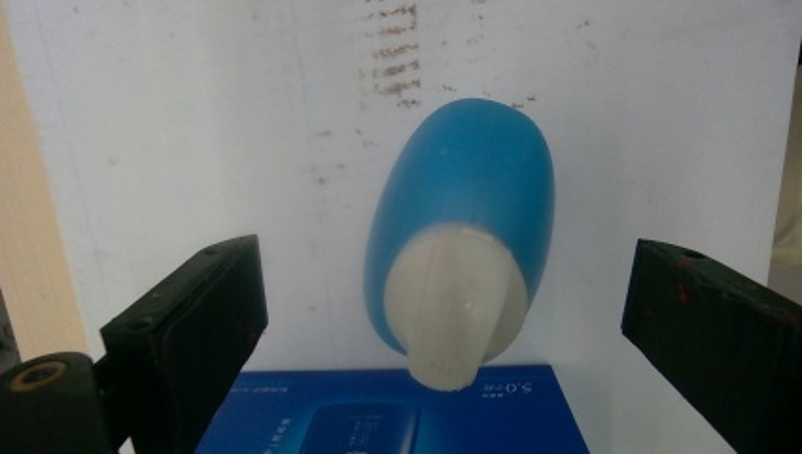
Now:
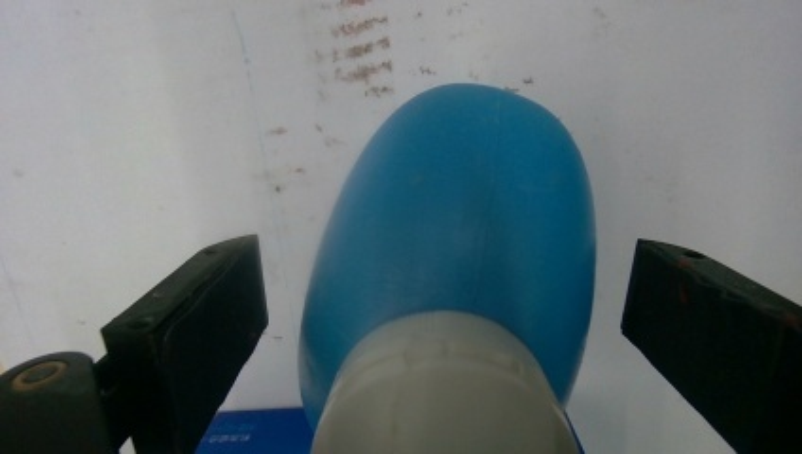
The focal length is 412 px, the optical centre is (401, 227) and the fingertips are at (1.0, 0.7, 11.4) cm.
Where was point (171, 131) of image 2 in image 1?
[237, 130]
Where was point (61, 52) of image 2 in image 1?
[155, 66]
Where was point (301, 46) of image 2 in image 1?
[347, 65]
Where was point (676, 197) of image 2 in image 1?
[654, 199]
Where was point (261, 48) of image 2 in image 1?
[315, 66]
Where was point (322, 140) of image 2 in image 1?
[360, 142]
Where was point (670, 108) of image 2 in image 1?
[650, 123]
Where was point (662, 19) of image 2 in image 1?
[644, 50]
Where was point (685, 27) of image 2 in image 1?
[664, 56]
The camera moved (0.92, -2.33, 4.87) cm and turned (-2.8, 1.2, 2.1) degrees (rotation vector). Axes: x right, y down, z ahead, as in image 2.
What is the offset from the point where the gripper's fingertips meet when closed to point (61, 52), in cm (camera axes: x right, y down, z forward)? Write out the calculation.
In image 1: (155, 66)
Lens distortion: small
Without the rotation = (155, 66) rotated by (2.8, -1.2, -2.1) degrees = (132, 50)
Parallax in x = 132 - 61 = 71 px
Pixels from centre = 132 - 401 = -269 px
Depth = (focal length * move right - pixels from centre * move ahead) / parallax = (412 * 0.92 - (-269) * 4.87) / 71 = (379.04 - (-1310.03)) / 71 = 1689.07 / 71 = 23.8 cm
Right of the camera ≈ -19.8 cm
Down from the camera ≈ -10.3 cm
From the fingertips = (right, down, depth) - fingertips = (-19.8, -10.3, 23.8) - (1.0, 0.7, 11.4) = (-20.8, -11.0, 12.4) cm
Between the fingers? no
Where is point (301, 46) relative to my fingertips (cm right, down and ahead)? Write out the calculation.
In image 1: (347, 65)
Lens distortion: small
Without the rotation = (347, 65) rotated by (2.8, -1.2, -2.1) degrees = (331, 43)
Parallax in x = 331 - 301 = 30 px
Pixels from centre = 331 - 401 = -70 px
Depth = (focal length * move right - pixels from centre * move ahead) / parallax = (412 * 0.92 - (-70) * 4.87) / 30 = (379.04 - (-340.9)) / 30 = 719.94 / 30 = 24.0 cm
Right of the camera = (x - centre x) * depth / focal length = (301 - 401) * 24.0 / 412 = -5.8 cm
Down from the camera = (y - centre y) * depth / focal length = (46 - 227) * 24.0 / 412 = -10.5 cm
From the fingertips = (right, down, depth) - fingertips = (-5.8, -10.5, 24.0) - (1.0, 0.7, 11.4) = (-6.8, -11.2, 12.6) cm
Between the fingers? no
